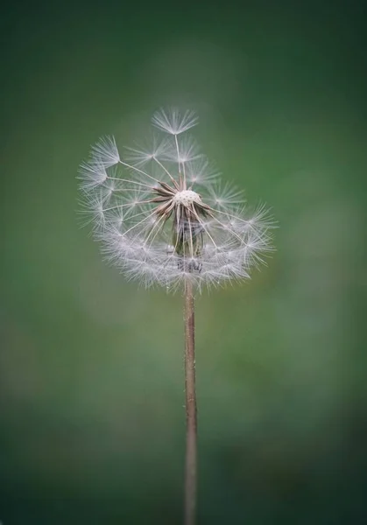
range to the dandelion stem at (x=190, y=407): 0.17 m
